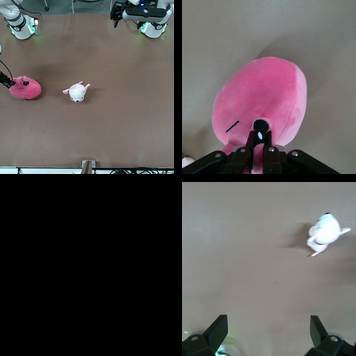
Need depth of the surface at (300,310) from the camera.
[A] 128.0 cm
[B] 72.6 cm
[C] 225.4 cm
[D] 397.1 cm
[B]
Estimate depth: the surface at (260,280).
[A] 47.5 cm
[B] 69.6 cm
[B]
I'd like to know the distance between the surface at (300,310) and the surface at (199,289).
[A] 245.3 cm
[B] 52.1 cm
[C] 113.1 cm
[D] 532.3 cm
[B]
Is the surface at (199,289) less than 42 cm out from the lens?
[A] No
[B] Yes
[A]
Which one is farther, camera-wise: the surface at (190,344) or the surface at (288,314)?
[A] the surface at (190,344)
[B] the surface at (288,314)
[B]
